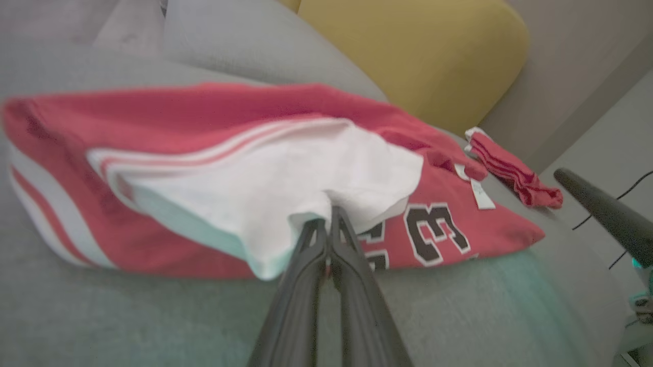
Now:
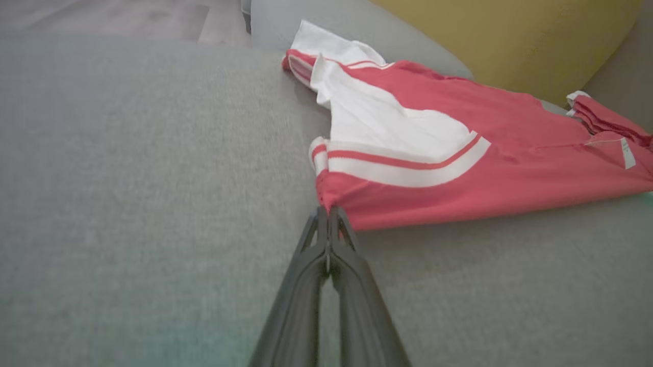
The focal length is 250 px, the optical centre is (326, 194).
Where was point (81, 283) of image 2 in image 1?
out of view
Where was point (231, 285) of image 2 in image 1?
out of view
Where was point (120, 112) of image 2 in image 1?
out of view
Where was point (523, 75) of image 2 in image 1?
[432, 106]
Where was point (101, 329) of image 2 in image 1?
out of view
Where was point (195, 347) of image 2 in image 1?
out of view
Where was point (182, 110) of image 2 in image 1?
out of view
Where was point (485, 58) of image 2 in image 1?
[401, 87]
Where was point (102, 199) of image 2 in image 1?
out of view
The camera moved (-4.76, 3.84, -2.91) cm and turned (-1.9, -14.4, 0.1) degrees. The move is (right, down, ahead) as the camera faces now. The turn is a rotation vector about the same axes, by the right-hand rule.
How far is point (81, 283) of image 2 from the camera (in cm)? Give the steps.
Same point in image 1: out of view, so can't triangulate
Estimated depth: about 9.1 cm
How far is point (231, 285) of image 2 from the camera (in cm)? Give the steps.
Same point in image 1: out of view, so can't triangulate
Estimated depth: about 10.4 cm
